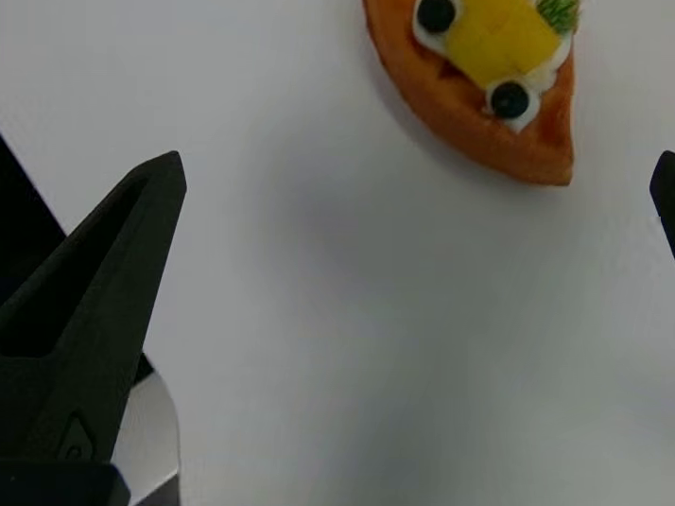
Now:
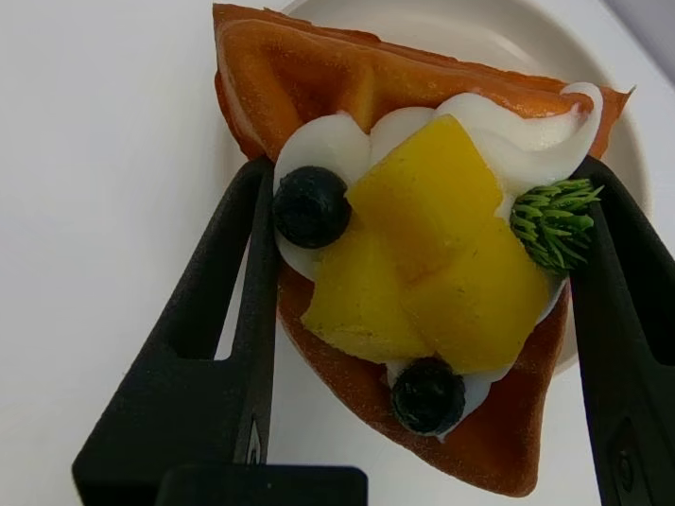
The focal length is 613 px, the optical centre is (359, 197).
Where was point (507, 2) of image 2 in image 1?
out of view
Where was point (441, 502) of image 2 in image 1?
out of view
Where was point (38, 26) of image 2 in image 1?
out of view
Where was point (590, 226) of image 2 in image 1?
on the gripper
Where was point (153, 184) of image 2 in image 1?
out of view
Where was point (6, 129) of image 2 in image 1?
out of view
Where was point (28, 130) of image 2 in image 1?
out of view
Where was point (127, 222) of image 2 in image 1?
out of view
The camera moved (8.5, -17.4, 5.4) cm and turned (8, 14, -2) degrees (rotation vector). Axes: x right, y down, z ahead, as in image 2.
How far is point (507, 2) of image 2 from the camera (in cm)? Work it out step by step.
In image 1: out of view, so can't triangulate
Estimated depth: about 34.6 cm
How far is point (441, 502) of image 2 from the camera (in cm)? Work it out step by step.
In image 1: out of view, so can't triangulate
Estimated depth: about 27.5 cm
